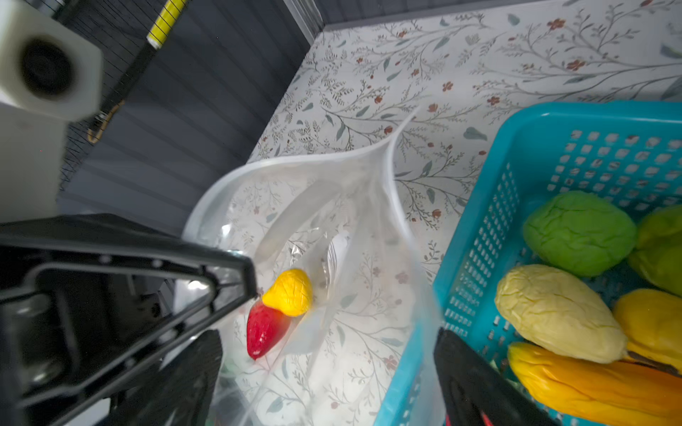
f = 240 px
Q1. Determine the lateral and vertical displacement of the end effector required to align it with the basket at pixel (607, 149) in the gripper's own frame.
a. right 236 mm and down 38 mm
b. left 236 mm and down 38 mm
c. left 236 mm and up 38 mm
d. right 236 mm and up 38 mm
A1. d

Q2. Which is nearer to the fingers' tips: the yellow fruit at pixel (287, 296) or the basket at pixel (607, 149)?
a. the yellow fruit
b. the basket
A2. a

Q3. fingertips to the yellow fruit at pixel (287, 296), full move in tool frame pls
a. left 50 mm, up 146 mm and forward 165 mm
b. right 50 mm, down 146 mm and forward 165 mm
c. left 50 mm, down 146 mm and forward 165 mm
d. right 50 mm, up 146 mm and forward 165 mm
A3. c

